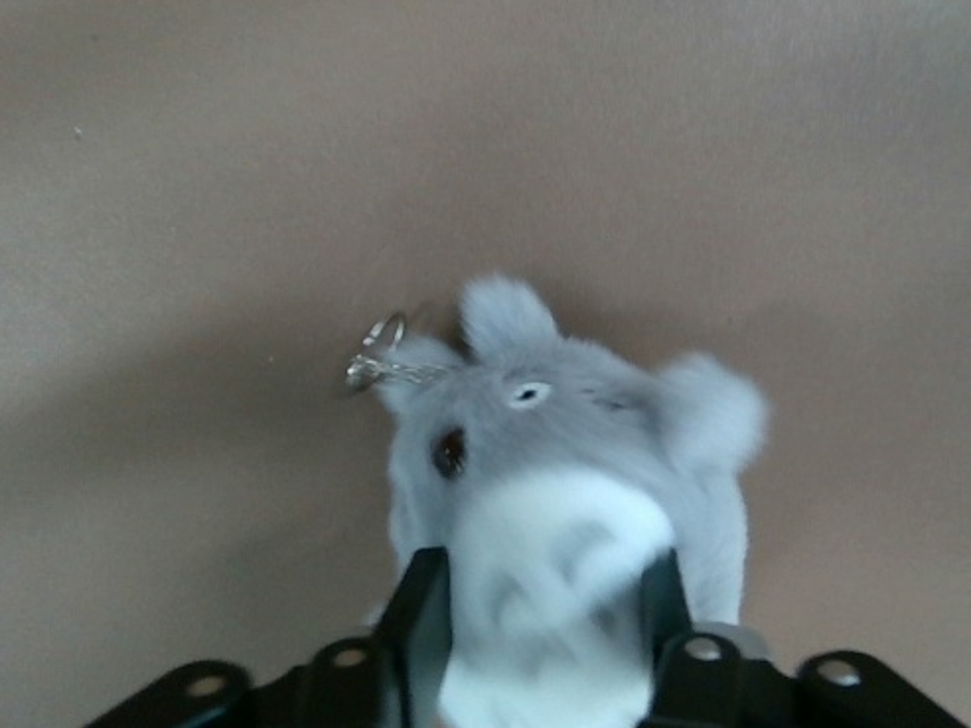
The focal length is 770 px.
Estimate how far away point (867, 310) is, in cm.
20.4
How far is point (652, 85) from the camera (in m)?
0.20
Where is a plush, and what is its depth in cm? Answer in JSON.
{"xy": [557, 464], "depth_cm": 14.8}
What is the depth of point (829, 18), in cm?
19.1
